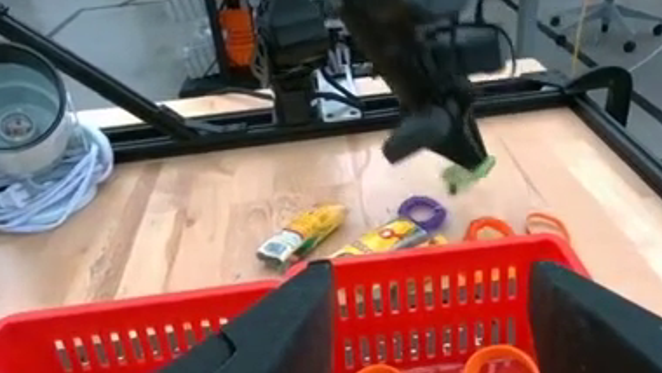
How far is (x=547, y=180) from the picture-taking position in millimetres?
596

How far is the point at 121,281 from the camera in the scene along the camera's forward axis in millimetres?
537

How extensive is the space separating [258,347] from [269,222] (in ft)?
1.714

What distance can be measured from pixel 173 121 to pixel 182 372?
0.681m

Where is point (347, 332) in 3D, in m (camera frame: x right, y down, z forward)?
(0.007, 0.061, 0.237)

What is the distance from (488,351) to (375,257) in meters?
0.064

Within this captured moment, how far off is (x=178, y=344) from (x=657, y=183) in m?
0.521

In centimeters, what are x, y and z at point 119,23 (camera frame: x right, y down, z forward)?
(-147.1, -113.9, 404.5)

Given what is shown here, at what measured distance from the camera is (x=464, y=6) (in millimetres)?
410

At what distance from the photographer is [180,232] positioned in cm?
59.3

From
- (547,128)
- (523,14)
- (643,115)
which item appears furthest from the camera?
(523,14)

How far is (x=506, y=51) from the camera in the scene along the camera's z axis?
1.531 feet

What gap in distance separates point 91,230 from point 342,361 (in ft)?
1.490

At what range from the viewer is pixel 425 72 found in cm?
47.2

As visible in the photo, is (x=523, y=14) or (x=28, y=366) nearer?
(x=28, y=366)

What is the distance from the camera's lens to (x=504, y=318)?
23.9 cm

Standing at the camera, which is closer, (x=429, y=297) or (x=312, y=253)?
(x=429, y=297)

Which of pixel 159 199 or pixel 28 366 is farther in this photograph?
pixel 159 199

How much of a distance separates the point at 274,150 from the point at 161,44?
3101 mm

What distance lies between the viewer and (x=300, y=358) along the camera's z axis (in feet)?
0.252

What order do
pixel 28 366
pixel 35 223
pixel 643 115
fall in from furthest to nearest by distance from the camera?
pixel 643 115, pixel 35 223, pixel 28 366

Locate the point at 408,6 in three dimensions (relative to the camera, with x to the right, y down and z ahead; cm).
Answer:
(5.8, -13.3, 41.1)

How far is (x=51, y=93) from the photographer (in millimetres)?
605
